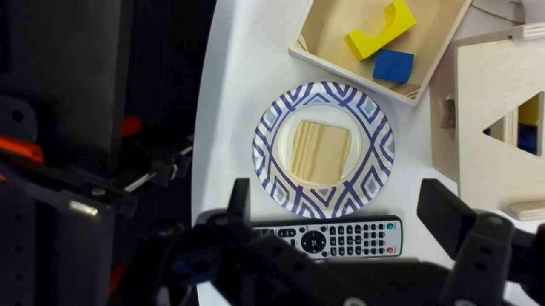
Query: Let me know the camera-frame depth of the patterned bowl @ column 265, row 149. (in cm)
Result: Approximately 34.6 centimeters
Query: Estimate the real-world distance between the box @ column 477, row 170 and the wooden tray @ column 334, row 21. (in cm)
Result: Approximately 20.1 centimeters
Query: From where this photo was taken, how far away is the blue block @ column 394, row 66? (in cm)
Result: Approximately 32.2 centimeters
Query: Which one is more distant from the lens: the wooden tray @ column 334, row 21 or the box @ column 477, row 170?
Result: The wooden tray
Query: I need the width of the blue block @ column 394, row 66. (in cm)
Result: Approximately 3.7 centimeters
